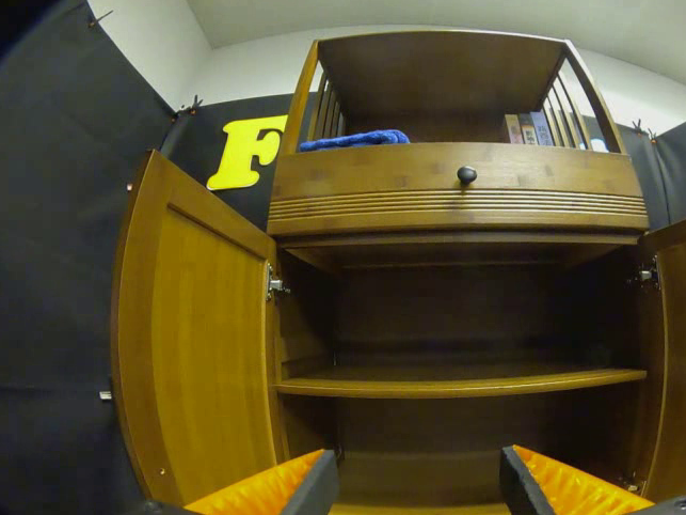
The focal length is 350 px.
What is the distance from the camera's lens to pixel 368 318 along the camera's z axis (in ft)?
2.672

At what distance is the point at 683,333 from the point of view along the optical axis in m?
0.244

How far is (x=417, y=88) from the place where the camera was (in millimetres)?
811

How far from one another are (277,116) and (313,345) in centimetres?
95.8

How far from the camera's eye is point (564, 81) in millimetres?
607

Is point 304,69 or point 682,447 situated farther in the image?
point 304,69

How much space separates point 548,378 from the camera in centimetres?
38.3

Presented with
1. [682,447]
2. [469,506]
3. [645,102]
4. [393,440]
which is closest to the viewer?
[682,447]

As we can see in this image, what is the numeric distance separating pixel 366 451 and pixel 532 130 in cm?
99.5

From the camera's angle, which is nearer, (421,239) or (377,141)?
(421,239)

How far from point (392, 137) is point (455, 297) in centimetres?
45.6

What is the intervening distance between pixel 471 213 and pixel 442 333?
0.439m

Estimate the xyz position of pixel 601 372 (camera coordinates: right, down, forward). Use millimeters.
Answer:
(364, 183, 359)

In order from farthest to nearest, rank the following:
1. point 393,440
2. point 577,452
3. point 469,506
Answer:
point 393,440, point 577,452, point 469,506

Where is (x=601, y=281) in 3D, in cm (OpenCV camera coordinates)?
(46.9, 3.9, 49.4)

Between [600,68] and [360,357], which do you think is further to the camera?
[600,68]

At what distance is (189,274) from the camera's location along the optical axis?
0.278 meters

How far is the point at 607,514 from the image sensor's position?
0.048 m

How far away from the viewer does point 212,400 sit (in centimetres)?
28.7

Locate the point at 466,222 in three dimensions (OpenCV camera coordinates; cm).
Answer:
(16.2, -5.5, 43.0)

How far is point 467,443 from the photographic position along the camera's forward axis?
0.676 meters

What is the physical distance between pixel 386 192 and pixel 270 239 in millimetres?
180

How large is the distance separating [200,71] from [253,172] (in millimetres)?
992
